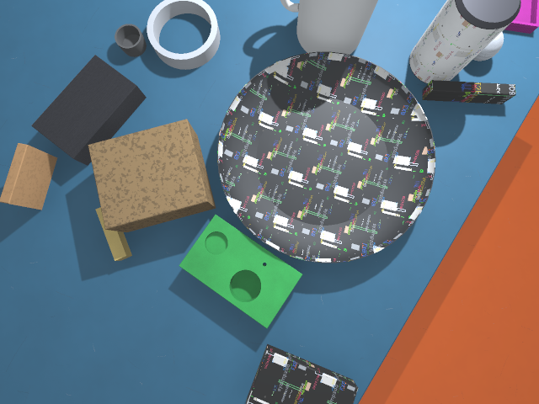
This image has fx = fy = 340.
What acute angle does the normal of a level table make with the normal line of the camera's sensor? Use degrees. 8 degrees
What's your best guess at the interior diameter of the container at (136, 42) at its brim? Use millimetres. 30 millimetres
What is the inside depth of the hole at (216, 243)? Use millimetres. 5 millimetres
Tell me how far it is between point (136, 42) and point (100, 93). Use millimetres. 96 millimetres
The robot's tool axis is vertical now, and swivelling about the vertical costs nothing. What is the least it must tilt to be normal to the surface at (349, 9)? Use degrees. 89 degrees
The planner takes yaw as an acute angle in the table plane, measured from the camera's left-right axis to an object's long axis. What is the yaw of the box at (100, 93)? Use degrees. 53 degrees
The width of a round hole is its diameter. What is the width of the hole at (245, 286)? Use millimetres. 36 millimetres
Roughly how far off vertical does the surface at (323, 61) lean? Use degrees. 44 degrees
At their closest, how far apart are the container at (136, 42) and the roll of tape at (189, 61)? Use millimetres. 8 millimetres
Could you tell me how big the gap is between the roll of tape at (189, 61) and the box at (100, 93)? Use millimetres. 53 millimetres
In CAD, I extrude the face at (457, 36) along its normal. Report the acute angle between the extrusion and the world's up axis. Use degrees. 90 degrees
